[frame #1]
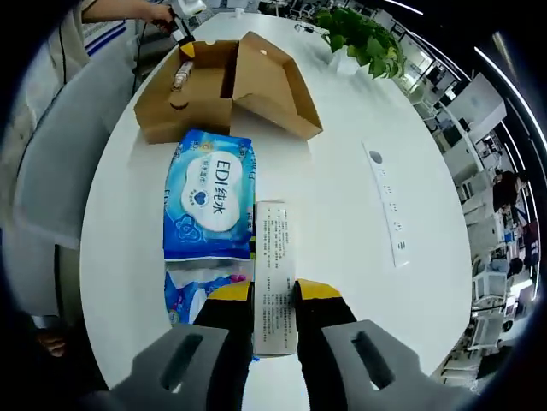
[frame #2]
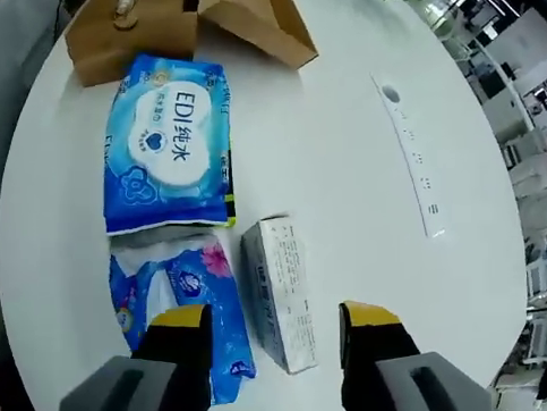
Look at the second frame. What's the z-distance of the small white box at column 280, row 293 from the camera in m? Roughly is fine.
About 0.15 metres

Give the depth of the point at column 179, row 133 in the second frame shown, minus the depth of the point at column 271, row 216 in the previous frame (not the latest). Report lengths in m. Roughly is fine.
0.05 metres

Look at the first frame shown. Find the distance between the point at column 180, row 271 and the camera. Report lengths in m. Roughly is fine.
About 0.18 metres

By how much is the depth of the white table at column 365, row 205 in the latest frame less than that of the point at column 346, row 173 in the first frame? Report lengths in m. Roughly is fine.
0.05 metres

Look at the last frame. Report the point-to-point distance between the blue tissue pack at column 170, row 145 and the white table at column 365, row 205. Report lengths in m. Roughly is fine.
About 0.22 metres

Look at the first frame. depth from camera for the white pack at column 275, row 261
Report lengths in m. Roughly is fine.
About 0.12 metres

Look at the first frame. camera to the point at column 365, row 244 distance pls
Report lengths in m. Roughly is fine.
About 0.28 metres

